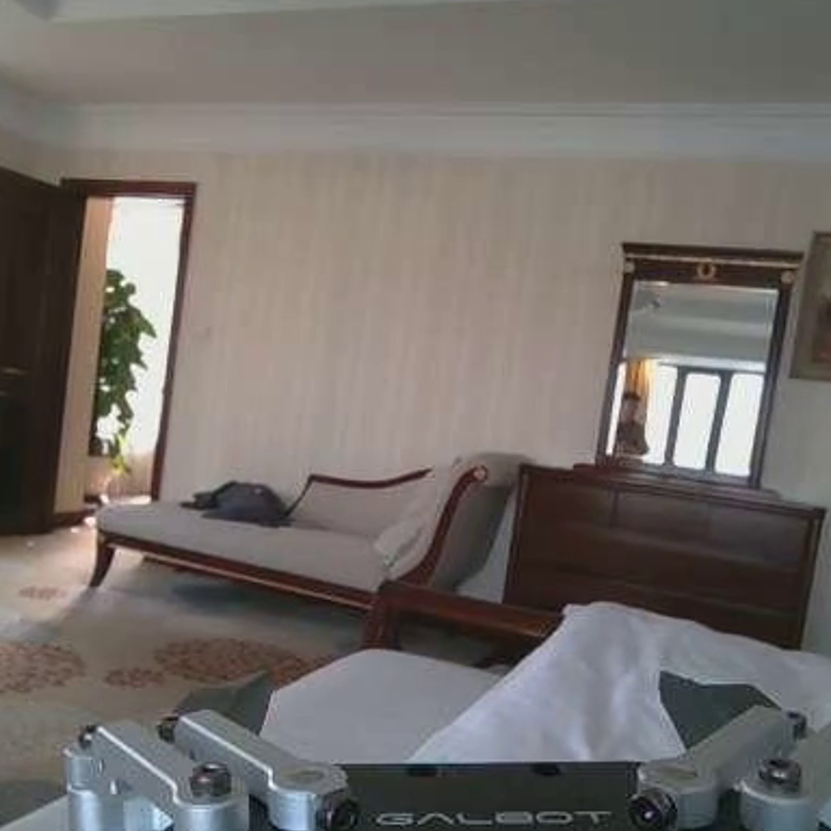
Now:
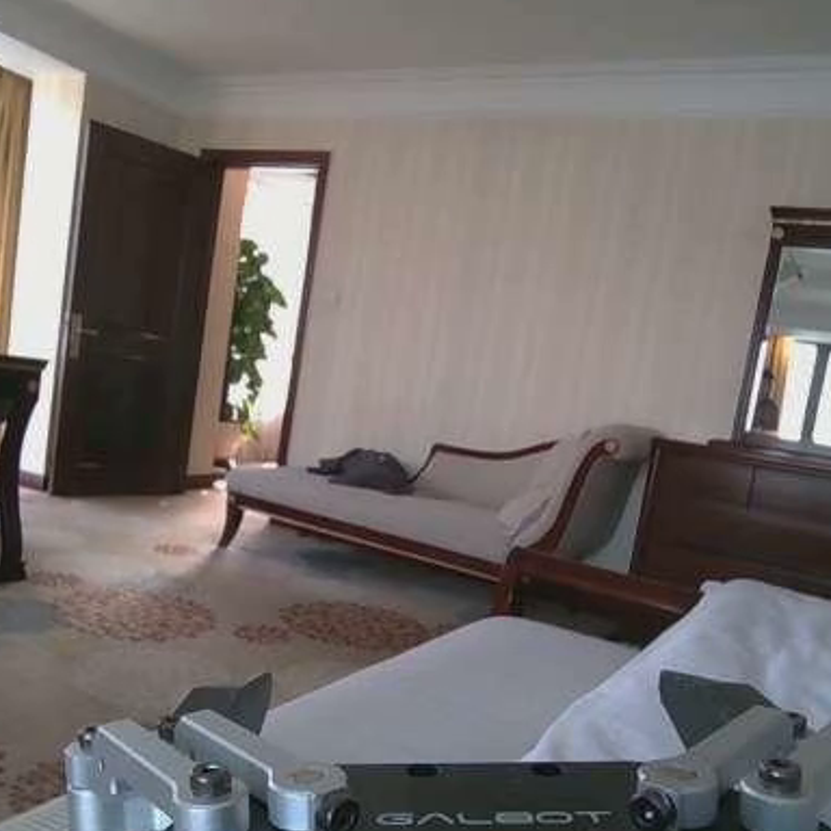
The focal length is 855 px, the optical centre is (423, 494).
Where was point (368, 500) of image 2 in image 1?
[244, 534]
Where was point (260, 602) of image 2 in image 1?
[133, 644]
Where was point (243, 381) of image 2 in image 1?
[113, 414]
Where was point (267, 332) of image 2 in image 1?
[137, 363]
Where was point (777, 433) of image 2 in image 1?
[638, 456]
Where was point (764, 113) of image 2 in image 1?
[613, 155]
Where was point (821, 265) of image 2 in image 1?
[673, 294]
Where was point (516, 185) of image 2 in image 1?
[382, 219]
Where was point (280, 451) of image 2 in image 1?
[153, 485]
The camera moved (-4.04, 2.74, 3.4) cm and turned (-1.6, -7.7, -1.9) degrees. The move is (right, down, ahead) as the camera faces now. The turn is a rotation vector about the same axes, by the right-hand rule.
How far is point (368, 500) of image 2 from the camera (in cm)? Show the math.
Same point in image 1: (244, 534)
Lens distortion: small
Corrected for the turn = (244, 534) rotated by (1.6, 7.7, 1.9) degrees = (361, 506)
Parallax in x = 361 - 368 = -7 px, too small to triangulate
Depth by eye ~ 371.1 cm
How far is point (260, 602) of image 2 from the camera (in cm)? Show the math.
Same point in image 1: (133, 644)
Lens distortion: small
Corrected for the turn = (133, 644) rotated by (1.6, 7.7, 1.9) degrees = (253, 607)
Parallax in x = 253 - 260 = -7 px, too small to triangulate
Depth by eye ~ 321.5 cm
